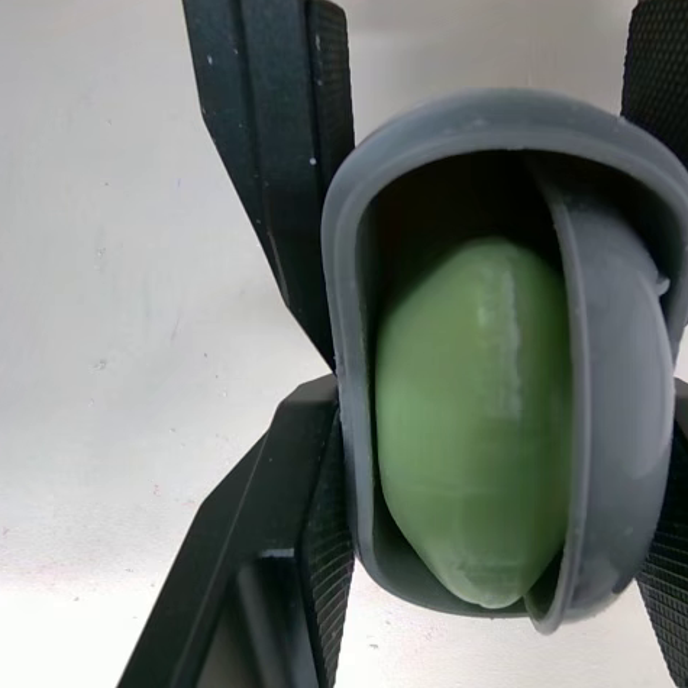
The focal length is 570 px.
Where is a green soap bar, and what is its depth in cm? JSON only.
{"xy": [474, 391], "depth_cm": 5.6}
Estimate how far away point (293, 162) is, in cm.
6.4
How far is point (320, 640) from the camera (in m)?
0.061
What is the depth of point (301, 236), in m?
0.064
